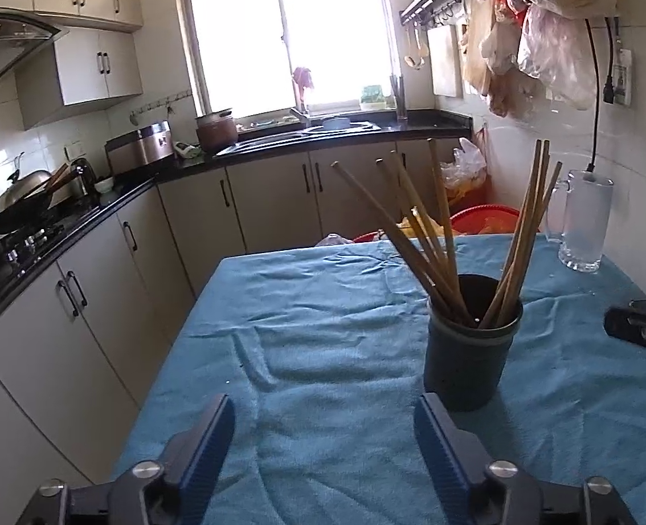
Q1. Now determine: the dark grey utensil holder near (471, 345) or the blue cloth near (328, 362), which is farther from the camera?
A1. blue cloth

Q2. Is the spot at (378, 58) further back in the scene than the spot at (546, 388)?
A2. Yes.

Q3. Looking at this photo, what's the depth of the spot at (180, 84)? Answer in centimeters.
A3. 176.0

